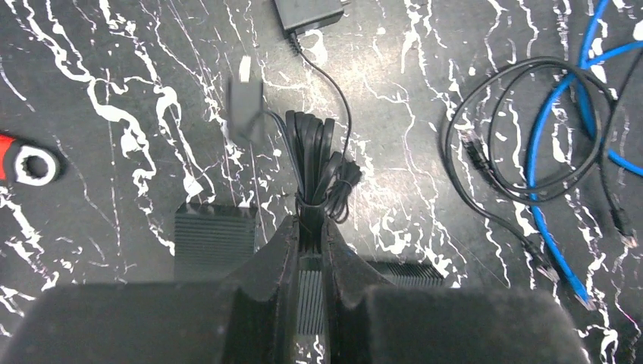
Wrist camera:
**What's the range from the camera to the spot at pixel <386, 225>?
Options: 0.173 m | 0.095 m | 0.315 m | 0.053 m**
0.315 m

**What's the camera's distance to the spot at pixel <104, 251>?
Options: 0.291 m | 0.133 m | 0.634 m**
0.291 m

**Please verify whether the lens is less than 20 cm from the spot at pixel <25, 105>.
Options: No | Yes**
No

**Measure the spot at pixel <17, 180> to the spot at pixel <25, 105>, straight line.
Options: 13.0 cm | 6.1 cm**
6.1 cm

